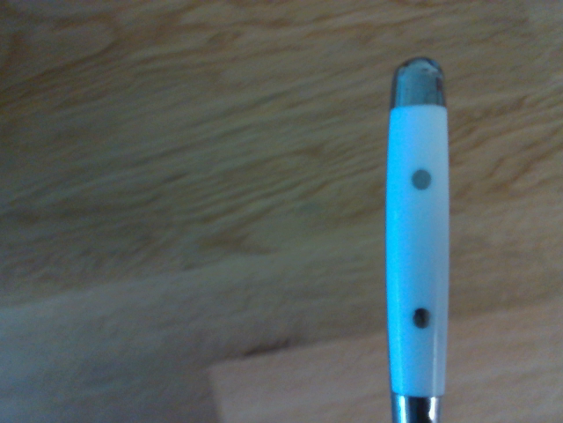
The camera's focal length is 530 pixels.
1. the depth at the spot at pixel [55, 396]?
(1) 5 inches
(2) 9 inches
(2) 9 inches
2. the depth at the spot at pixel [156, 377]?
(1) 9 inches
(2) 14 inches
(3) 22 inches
(1) 9 inches
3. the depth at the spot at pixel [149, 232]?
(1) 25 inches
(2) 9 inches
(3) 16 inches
(2) 9 inches
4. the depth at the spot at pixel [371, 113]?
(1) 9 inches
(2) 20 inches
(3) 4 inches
(1) 9 inches
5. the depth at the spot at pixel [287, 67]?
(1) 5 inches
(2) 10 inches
(2) 10 inches
